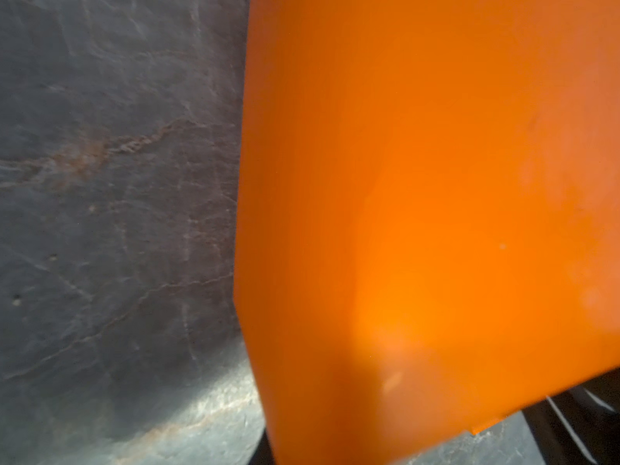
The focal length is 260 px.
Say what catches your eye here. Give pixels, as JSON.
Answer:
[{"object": "paper", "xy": [452, 201]}]

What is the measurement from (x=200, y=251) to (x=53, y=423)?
0.070 m

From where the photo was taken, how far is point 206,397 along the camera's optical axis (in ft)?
0.354

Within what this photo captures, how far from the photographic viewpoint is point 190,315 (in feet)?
0.341

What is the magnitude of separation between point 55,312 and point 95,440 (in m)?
0.045

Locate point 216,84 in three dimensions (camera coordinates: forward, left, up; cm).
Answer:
(10.4, 3.8, 5.6)

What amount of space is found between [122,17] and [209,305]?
0.337ft

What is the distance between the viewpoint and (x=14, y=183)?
0.080 meters

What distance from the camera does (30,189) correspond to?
8.2 cm

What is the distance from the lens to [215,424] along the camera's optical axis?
110 millimetres

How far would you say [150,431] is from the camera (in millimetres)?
100

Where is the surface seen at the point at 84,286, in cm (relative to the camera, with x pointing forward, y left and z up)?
(8.9, 7.8, -1.7)

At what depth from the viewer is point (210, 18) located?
0.102 metres

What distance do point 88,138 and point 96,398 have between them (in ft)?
0.279

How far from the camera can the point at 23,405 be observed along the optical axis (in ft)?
0.275
